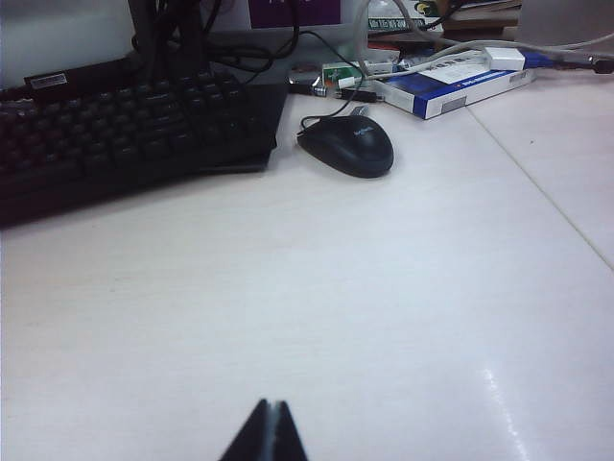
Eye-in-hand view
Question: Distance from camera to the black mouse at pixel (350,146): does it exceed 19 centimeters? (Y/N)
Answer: Y

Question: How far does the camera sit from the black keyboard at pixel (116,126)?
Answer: approximately 40.4 centimeters

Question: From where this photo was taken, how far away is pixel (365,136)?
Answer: approximately 39.2 centimeters

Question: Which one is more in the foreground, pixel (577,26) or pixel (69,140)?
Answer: pixel (69,140)

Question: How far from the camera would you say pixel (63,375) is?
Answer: approximately 24.8 centimeters

